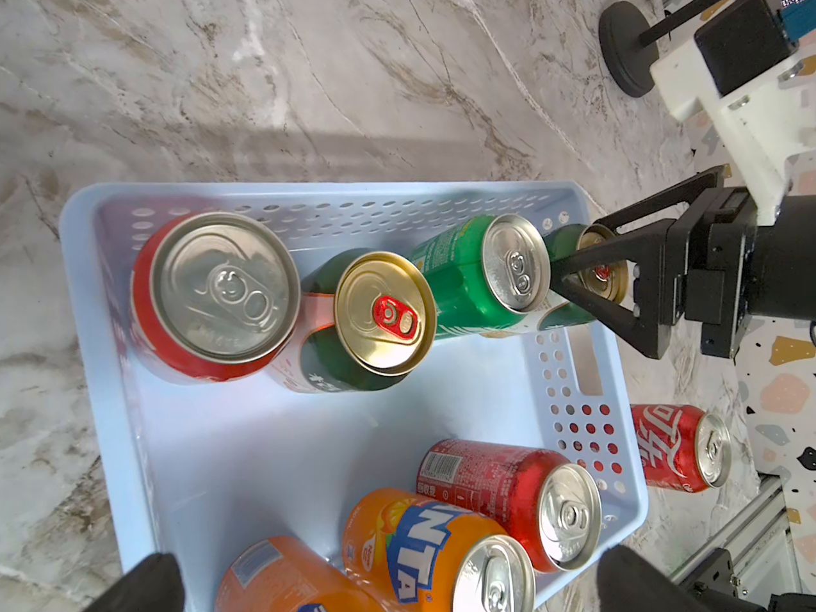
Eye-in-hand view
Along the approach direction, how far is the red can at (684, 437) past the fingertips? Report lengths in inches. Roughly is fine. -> Roughly 8 inches ahead of the tips.
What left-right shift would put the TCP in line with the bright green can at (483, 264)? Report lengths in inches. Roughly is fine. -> Should be 2 inches right.
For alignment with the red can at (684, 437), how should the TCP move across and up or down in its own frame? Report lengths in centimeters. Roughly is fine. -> Aligning the claw with the red can at (684, 437) in the gripper's own frame takes 23 centimeters right and 13 centimeters down.
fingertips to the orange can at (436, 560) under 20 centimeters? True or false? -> True
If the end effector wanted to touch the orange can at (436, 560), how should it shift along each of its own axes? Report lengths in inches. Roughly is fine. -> Go 1 inch right, 4 inches down and 3 inches forward.
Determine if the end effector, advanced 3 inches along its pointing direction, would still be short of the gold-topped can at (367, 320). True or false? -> True
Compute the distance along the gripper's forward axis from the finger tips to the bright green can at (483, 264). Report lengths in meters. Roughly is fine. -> 0.16 meters.
